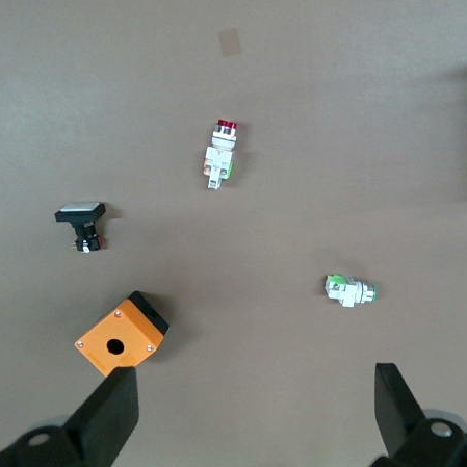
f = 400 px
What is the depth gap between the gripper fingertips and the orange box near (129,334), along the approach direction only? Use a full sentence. Only counting the approach direction, the orange box near (129,334) is forward of the fingertip plane by 31.7 cm.
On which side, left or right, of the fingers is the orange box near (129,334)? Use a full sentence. Compared with the jaws, the orange box near (129,334) is off to the left.
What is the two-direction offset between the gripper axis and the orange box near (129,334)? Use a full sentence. To line the gripper up with the orange box near (129,334) in its own frame, it should move 17.9 cm to the left and 10.3 cm down.
